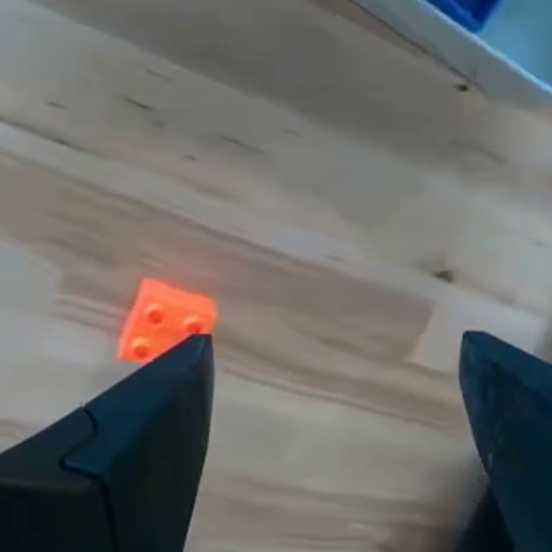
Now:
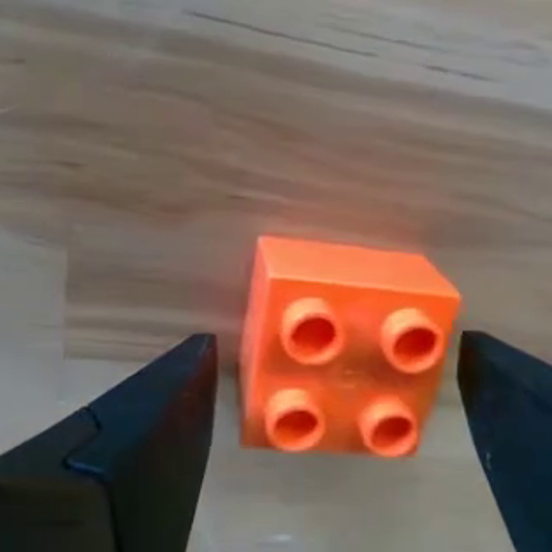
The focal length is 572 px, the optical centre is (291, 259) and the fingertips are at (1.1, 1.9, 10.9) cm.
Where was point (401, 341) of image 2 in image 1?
[188, 326]
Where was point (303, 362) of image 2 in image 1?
[149, 327]
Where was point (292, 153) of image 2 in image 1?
[166, 248]
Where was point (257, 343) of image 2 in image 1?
[133, 318]
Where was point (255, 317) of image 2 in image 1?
[135, 309]
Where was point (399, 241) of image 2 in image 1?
[202, 291]
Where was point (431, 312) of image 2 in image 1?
[202, 318]
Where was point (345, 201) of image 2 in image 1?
[183, 270]
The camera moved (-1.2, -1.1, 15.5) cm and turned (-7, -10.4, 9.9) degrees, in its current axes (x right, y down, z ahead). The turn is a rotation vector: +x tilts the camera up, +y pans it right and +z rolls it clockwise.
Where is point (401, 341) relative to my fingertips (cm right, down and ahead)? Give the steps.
In image 1: (188, 326)
Lens distortion: small
Corrected for the turn = (188, 326) rotated by (7, 10.4, -9.9) degrees = (300, 263)
Disparity in x = 300 - 401 = -101 px
Pixels from centre = 300 - 291 = 9 px
Depth = (focal length * move right - pixels from centre * move ahead) / disparity = (572 * (-1.2) - 9 * 15.5) / (-101) = (-686.4 - 139.5) / (-101) = -825.9 / (-101) = 8.2 cm
Right of the camera = (x - centre x) * depth / focal length = (401 - 291) * 8.2 / 572 = 1.6 cm
Down from the camera = (y - centre y) * depth / focal length = (341 - 259) * 8.2 / 572 = 1.2 cm
From the fingertips = (right, down, depth) - fingertips = (1.6, 1.2, 8.2) - (1.1, 1.9, 10.9) = (0.5, -0.7, -2.7) cm
Between the fingers? maybe
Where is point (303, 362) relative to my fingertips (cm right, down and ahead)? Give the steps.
In image 1: (149, 327)
Lens distortion: small
Corrected for the turn = (149, 327) rotated by (7, 10.4, -9.9) degrees = (263, 270)
Disparity in y = 270 - 362 = -92 px
Pixels from centre = 270 - 259 = 11 px
Depth = (focal length * move down - pixels from centre * move ahead) / disparity = (572 * (-1.1) - 11 * 15.5) / (-92) = (-629.2 - 170.5) / (-92) = -799.7 / (-92) = 8.7 cm
Right of the camera = (x - centre x) * depth / focal length = (303 - 291) * 8.7 / 572 = 0.2 cm
Down from the camera = (y - centre y) * depth / focal length = (362 - 259) * 8.7 / 572 = 1.6 cm
From the fingertips = (right, down, depth) - fingertips = (0.2, 1.6, 8.7) - (1.1, 1.9, 10.9) = (-0.9, -0.3, -2.2) cm
Between the fingers? maybe
